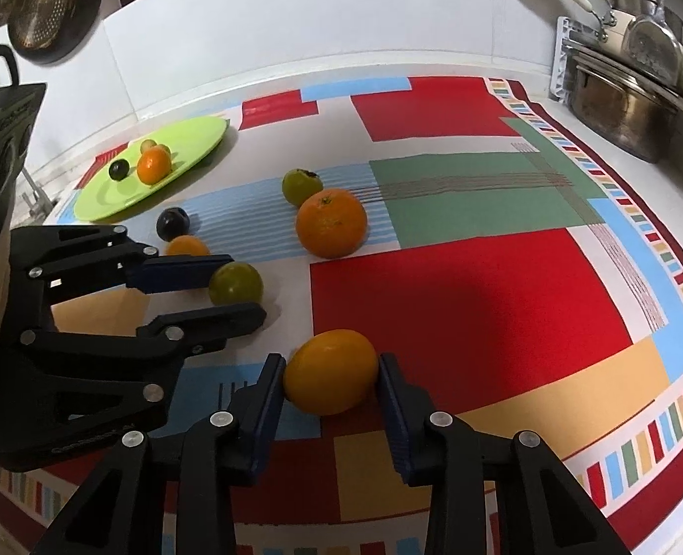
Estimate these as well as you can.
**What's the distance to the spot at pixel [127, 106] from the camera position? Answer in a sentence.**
The scene depth at the spot at pixel [127, 106] is 344 mm.

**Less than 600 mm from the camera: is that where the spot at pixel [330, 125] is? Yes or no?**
Yes.

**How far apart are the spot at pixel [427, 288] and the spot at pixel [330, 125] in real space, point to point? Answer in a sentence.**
The real-world distance between the spot at pixel [427, 288] and the spot at pixel [330, 125] is approximately 239 mm.

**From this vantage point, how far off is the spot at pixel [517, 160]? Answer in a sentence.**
Judging by eye, the spot at pixel [517, 160] is 237 mm from the camera.

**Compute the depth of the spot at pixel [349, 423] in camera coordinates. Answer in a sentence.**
The spot at pixel [349, 423] is at a depth of 119 mm.

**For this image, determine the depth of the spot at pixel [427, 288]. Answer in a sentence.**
The distance between the lens and the spot at pixel [427, 288] is 159 mm.

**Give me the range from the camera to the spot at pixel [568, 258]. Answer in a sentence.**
The camera is separated from the spot at pixel [568, 258] by 161 mm.

